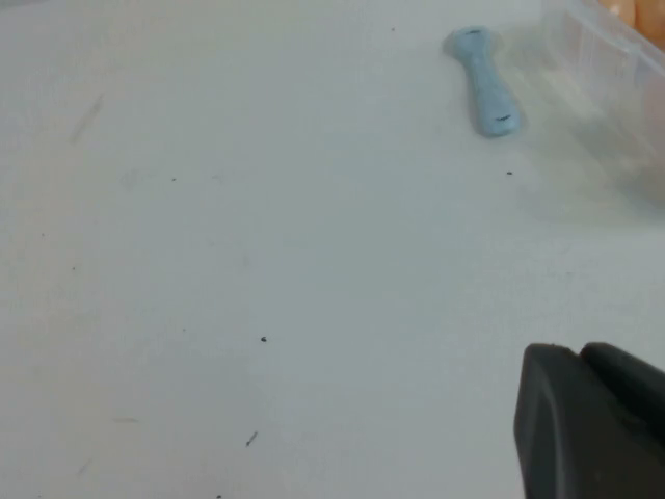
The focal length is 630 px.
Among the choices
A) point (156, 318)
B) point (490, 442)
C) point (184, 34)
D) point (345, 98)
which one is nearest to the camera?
point (490, 442)

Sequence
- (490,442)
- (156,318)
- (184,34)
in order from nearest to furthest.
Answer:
(490,442)
(156,318)
(184,34)

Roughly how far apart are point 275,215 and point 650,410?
1.006ft

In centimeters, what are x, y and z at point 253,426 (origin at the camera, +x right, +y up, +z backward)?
(-3.5, -7.3, -26.9)

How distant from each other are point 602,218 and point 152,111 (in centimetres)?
35.7

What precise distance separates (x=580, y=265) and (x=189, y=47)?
1.468ft

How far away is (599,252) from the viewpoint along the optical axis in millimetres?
312

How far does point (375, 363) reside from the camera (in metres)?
0.283

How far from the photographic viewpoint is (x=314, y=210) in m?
0.379

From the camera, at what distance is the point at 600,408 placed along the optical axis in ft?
0.292

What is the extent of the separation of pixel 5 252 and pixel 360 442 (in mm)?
271

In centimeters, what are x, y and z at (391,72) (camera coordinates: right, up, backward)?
(4.4, 14.5, -50.1)

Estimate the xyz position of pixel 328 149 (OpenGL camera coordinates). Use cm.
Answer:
(-0.4, 7.2, -42.8)

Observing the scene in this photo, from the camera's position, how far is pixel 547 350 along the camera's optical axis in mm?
112

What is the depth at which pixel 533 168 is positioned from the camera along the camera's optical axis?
0.373 metres

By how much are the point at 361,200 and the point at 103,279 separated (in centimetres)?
15.6

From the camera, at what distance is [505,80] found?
0.458 meters

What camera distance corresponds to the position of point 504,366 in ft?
0.888

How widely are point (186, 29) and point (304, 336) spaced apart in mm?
460

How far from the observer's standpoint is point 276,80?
52.4 centimetres

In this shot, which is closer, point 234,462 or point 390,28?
point 234,462

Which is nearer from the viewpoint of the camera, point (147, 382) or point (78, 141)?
point (147, 382)

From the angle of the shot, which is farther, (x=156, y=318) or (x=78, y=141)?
(x=78, y=141)
